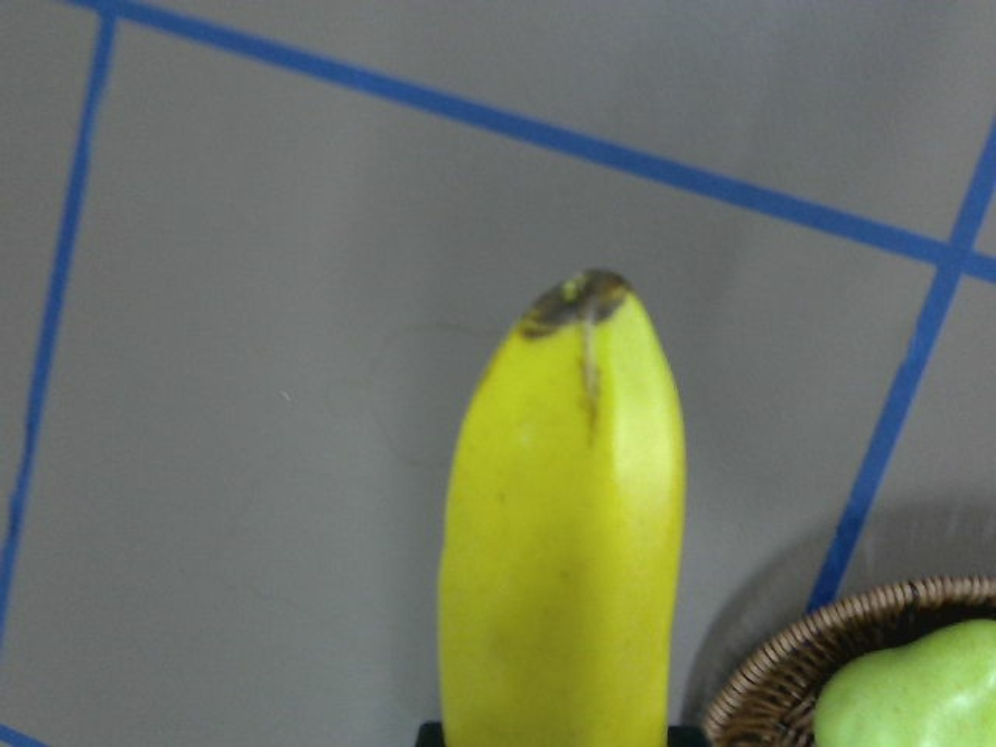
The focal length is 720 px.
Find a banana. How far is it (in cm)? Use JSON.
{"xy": [565, 501], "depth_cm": 11.5}
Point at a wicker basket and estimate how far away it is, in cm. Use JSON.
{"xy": [766, 704], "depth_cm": 29.3}
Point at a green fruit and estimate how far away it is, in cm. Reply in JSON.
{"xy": [925, 693], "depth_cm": 24.7}
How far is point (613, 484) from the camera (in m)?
0.114
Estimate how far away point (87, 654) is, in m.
0.390
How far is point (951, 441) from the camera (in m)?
0.304
